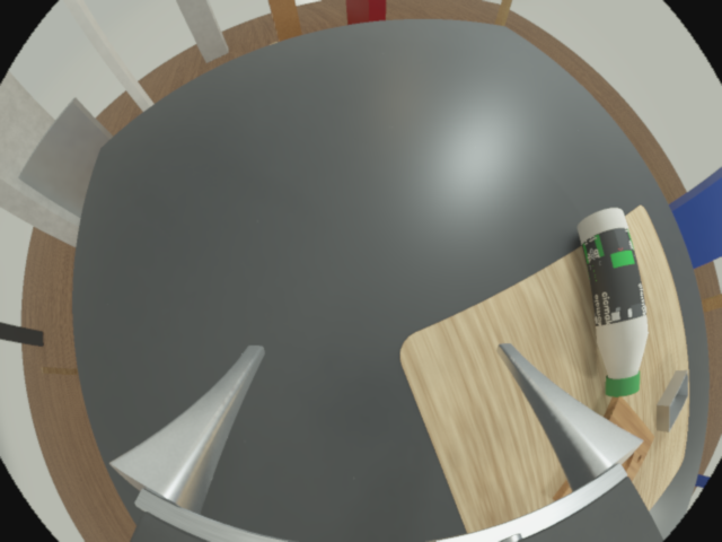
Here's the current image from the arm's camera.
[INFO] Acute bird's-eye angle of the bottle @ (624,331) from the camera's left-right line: 89 degrees
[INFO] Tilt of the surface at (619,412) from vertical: 89 degrees
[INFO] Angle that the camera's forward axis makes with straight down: 16 degrees
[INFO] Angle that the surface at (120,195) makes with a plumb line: 90 degrees
